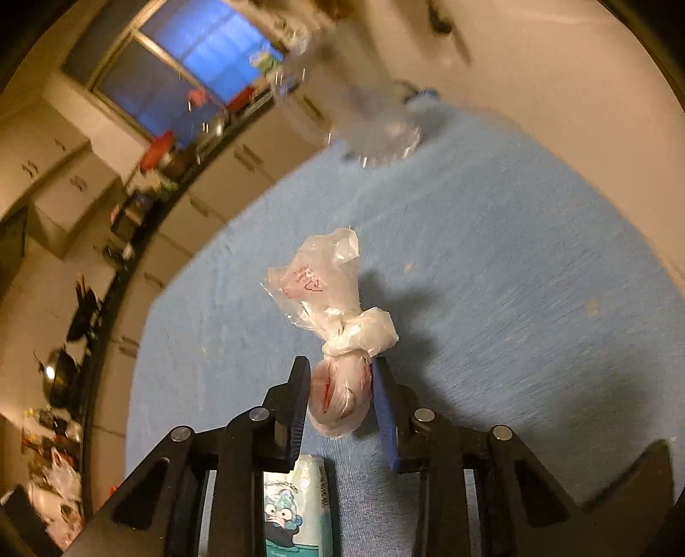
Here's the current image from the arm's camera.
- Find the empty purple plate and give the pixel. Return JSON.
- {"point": null}
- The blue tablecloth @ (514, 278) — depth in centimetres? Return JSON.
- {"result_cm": 12.6}
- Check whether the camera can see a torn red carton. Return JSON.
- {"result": false}
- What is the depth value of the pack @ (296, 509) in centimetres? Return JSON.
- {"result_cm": 11.0}
